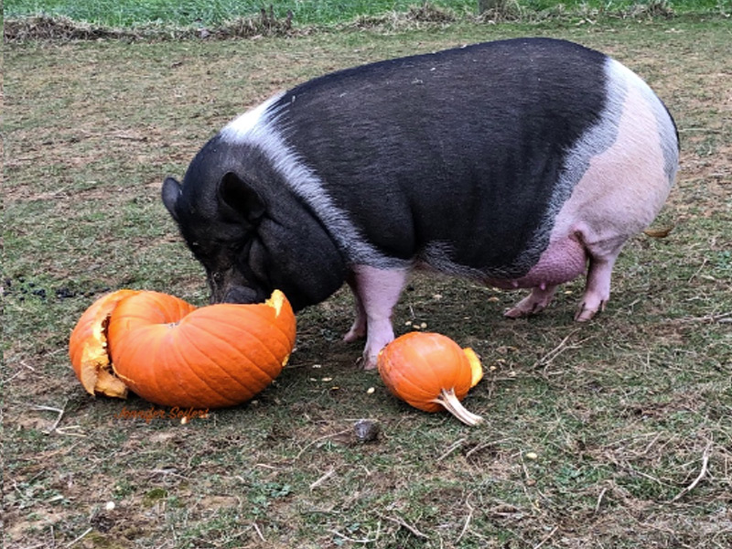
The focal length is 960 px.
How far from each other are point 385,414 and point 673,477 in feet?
3.35

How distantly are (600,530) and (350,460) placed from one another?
842mm

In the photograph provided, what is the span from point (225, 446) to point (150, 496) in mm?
353

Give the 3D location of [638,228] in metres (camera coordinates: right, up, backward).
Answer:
(1.14, 0.19, -4.03)

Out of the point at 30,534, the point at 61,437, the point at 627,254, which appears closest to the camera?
the point at 30,534

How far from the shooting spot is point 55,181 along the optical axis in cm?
646

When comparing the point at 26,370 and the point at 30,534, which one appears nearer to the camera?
the point at 30,534

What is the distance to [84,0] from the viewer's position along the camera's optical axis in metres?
11.8

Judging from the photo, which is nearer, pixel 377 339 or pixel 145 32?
pixel 377 339

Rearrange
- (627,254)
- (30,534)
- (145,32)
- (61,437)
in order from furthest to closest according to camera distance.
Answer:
(145,32) → (627,254) → (61,437) → (30,534)

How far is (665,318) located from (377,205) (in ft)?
4.49

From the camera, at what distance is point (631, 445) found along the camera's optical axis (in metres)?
3.10

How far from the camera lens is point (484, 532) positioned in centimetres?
271

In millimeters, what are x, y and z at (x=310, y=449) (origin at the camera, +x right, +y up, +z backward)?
(-185, -586, -3229)

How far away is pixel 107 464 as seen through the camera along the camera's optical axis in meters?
3.19

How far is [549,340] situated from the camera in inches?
158

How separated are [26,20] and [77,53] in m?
1.05

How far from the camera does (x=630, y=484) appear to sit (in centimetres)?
290

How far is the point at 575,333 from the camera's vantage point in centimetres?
407

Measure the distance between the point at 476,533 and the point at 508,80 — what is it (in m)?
1.87

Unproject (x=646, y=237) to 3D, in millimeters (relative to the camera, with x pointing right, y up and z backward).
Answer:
(1486, 196, -5113)

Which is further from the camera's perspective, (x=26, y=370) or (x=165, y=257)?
(x=165, y=257)

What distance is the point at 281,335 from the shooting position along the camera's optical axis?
353 centimetres
